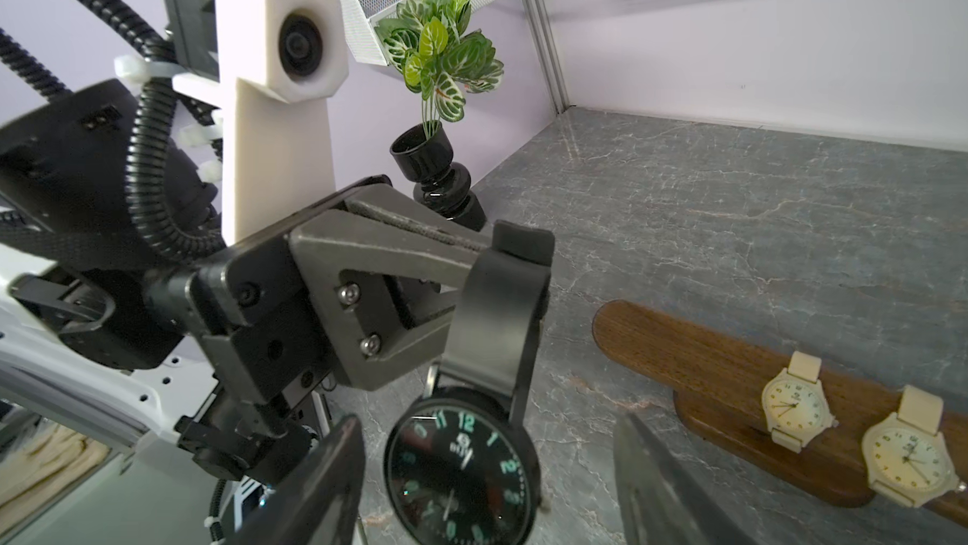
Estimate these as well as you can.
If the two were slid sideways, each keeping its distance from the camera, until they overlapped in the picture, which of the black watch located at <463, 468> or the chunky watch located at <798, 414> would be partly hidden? the chunky watch
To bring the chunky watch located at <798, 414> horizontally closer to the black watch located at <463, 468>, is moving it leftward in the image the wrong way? no
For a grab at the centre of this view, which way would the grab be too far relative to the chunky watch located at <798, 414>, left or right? left
